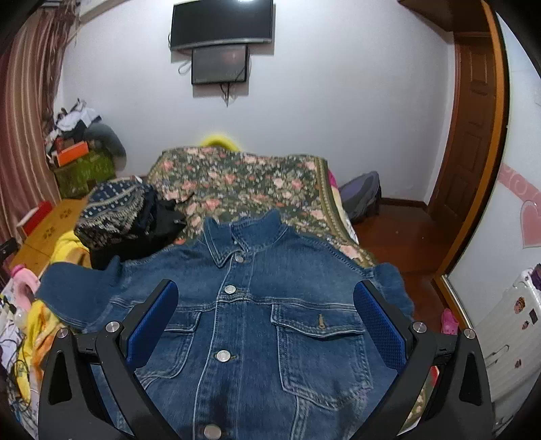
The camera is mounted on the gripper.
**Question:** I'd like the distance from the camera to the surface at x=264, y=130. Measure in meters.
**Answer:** Looks like 1.434 meters.

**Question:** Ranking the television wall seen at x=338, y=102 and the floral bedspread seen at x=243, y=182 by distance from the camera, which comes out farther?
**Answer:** The television wall, by depth.

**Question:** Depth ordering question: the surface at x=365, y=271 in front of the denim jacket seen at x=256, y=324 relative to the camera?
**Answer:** nope

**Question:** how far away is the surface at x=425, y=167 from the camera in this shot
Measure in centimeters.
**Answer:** The surface at x=425, y=167 sits about 157.7 centimeters away.

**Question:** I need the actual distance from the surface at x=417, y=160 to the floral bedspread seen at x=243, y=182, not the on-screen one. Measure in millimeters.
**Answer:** Looks like 1801 millimeters.

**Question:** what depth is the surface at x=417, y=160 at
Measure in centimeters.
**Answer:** Around 153.9 centimeters.

